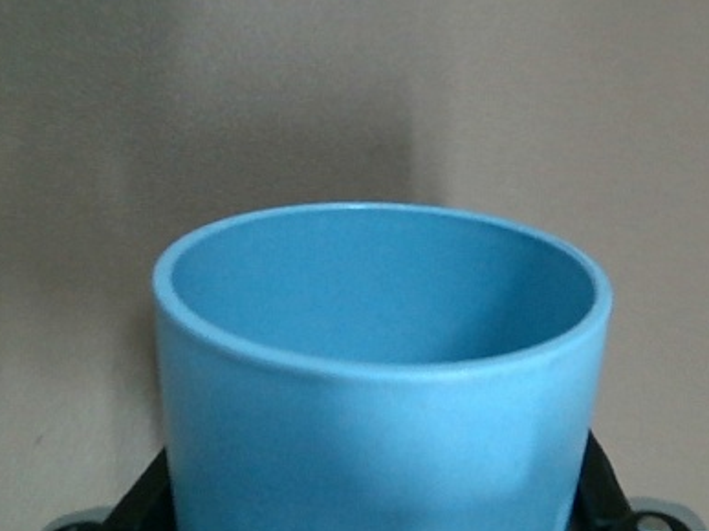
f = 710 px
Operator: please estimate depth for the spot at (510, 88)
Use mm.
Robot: 197mm
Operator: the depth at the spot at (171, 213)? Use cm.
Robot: 18.4cm
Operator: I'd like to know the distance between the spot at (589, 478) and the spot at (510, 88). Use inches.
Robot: 4.4in
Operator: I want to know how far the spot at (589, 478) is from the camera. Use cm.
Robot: 13.3cm
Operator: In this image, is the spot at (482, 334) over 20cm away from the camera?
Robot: no
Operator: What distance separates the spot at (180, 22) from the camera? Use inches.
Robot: 7.0in
